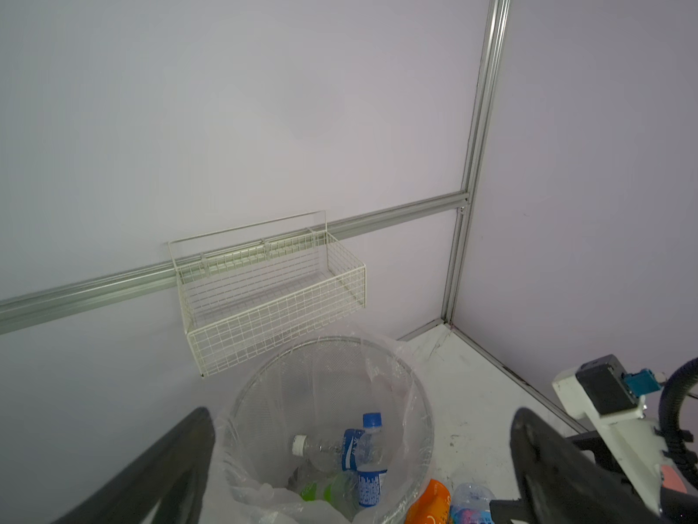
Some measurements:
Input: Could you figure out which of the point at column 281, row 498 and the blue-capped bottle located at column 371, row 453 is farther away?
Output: The blue-capped bottle located at column 371, row 453 is further.
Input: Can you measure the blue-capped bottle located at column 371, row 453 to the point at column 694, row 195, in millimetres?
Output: Somewhere around 648 millimetres.
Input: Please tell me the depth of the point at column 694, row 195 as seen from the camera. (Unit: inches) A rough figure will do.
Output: Depth: 17 inches.
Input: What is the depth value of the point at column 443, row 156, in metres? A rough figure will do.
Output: Approximately 0.70 metres.
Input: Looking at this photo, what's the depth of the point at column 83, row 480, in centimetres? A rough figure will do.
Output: About 56 centimetres from the camera.
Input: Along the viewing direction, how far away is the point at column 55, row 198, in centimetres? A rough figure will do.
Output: Around 39 centimetres.
